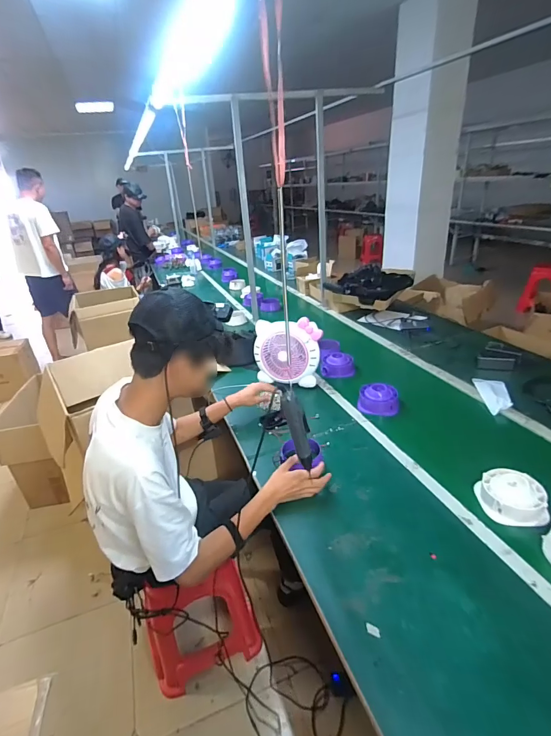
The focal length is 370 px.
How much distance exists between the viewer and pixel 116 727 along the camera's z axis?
121.2 cm

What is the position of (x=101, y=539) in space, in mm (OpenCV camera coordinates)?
(-451, 442, 939)

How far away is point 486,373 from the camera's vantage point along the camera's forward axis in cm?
151.9

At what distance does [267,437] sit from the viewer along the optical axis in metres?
1.243

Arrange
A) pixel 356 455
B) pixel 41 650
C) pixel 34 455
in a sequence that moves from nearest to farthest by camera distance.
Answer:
pixel 356 455 < pixel 41 650 < pixel 34 455

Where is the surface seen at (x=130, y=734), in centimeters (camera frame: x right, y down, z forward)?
(-47.8, 119.8, 120.3)

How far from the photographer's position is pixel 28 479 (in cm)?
205.2

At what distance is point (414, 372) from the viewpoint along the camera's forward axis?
62.53 inches

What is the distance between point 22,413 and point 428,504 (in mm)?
2135

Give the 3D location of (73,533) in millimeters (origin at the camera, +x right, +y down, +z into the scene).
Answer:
(-1025, 835, 1839)

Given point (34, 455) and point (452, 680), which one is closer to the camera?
point (452, 680)

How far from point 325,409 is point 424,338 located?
81.2cm

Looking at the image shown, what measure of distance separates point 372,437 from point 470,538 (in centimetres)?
39.7

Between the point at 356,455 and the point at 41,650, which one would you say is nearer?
the point at 356,455

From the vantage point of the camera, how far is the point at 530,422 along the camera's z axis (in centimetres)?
123.2

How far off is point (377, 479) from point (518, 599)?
0.380 metres

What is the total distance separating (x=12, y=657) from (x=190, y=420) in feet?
3.977

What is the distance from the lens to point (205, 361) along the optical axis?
2.757 ft

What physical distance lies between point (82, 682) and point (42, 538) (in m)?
0.943

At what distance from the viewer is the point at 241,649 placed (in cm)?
131.9

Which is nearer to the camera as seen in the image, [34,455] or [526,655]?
[526,655]

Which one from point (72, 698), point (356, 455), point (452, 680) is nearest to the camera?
point (452, 680)

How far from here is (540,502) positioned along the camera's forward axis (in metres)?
0.909
